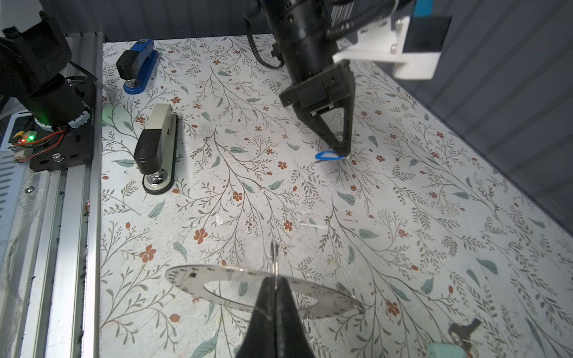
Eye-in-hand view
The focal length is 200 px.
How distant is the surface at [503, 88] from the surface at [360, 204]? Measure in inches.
Looks like 15.9 inches.
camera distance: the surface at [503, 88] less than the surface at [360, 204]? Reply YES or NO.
NO.
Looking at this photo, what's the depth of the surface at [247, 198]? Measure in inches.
I'd estimate 12.3 inches.
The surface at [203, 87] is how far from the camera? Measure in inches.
17.6 inches.
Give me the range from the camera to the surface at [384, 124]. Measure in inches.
It's about 18.1 inches away.
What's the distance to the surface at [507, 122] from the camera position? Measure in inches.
Looks like 16.7 inches.
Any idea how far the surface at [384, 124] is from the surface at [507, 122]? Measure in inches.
About 9.6 inches, straight-line.
